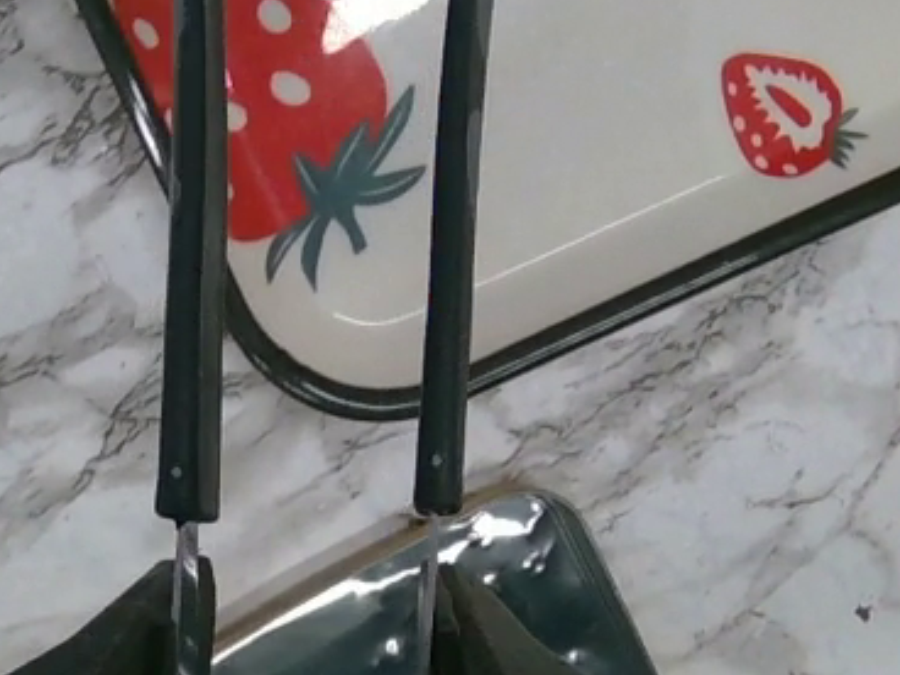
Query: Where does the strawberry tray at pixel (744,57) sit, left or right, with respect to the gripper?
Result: My answer: right.
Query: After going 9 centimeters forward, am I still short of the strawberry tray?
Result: Yep.
